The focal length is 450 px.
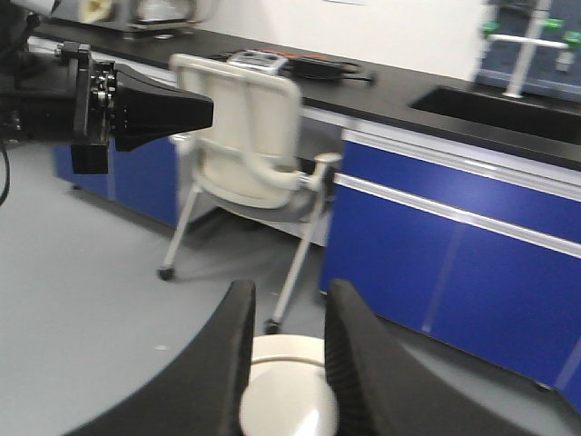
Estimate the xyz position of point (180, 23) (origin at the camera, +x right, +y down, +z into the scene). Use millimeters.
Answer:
(-485, -795, 2031)

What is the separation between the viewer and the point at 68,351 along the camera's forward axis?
136.6 cm

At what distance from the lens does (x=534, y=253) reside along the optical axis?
1183mm

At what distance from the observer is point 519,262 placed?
1.210 meters

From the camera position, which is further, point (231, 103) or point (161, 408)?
point (231, 103)

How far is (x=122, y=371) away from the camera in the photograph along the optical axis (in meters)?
1.307

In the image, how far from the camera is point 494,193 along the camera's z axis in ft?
3.866

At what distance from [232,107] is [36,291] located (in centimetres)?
98.7

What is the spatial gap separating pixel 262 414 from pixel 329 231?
1413 millimetres

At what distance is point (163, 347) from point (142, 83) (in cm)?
123.5

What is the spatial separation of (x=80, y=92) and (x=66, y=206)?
2041 millimetres

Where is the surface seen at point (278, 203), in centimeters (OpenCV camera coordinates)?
(-3.2, 0.9, 138.0)

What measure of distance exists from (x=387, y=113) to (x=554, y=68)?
68.2cm

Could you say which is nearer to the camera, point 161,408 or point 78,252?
point 161,408

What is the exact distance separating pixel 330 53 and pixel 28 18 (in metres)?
1.832

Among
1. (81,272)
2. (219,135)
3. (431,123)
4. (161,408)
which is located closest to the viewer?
(161,408)

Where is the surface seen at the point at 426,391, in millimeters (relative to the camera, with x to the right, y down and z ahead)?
(22, 30, 72)

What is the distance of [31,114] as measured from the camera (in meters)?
0.293

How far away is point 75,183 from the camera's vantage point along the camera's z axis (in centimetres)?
211.6

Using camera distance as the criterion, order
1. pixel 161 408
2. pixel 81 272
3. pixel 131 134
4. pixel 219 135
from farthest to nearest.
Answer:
pixel 81 272 > pixel 219 135 > pixel 131 134 > pixel 161 408

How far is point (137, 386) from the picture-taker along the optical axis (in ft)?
4.153

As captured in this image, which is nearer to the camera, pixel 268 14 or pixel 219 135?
pixel 219 135

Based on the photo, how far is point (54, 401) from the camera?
47.56 inches
